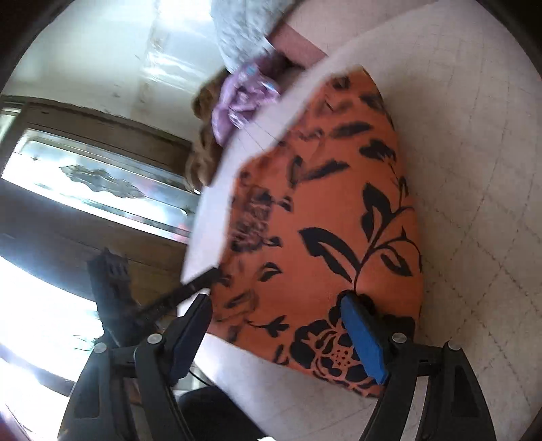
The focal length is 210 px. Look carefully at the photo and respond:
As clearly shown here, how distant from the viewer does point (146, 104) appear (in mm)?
813

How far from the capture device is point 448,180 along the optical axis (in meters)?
0.106

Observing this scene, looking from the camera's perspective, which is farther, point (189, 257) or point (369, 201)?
point (189, 257)

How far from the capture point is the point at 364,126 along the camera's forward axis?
12.3 cm

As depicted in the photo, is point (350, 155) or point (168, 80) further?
point (168, 80)

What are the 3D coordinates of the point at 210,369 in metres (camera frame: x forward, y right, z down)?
(0.331, -0.121, 0.253)

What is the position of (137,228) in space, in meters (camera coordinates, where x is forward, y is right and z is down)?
(0.887, -0.681, -0.042)

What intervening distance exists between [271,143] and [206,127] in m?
0.375

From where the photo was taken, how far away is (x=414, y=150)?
0.134m

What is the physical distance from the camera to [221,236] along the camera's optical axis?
1.452 ft

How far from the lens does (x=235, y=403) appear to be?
235 millimetres

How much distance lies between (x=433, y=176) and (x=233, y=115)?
1.617 feet

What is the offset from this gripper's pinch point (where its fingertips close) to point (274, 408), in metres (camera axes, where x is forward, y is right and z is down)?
(0.046, 0.000, 0.154)

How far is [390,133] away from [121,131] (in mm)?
1212

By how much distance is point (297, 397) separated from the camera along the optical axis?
6.23 inches

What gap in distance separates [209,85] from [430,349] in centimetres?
93.2

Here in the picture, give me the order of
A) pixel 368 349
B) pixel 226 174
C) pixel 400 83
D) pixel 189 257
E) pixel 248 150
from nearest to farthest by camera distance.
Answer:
1. pixel 368 349
2. pixel 400 83
3. pixel 248 150
4. pixel 226 174
5. pixel 189 257

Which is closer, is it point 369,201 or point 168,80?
point 369,201

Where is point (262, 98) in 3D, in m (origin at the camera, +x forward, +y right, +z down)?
(0.419, -0.026, -0.327)

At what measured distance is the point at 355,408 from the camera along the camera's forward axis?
0.358 feet

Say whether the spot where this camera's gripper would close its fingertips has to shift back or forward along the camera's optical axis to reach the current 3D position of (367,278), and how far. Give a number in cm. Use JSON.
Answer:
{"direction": "back", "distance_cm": 2.5}

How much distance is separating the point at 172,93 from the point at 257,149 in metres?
0.883

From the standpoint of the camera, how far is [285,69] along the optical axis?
0.436 metres

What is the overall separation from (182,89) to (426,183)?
3.907 ft

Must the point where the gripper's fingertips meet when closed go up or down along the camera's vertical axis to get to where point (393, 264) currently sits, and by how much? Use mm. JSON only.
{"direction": "up", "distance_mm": 22}

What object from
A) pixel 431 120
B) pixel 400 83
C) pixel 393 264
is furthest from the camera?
pixel 400 83

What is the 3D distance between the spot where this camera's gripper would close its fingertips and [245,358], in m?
0.177
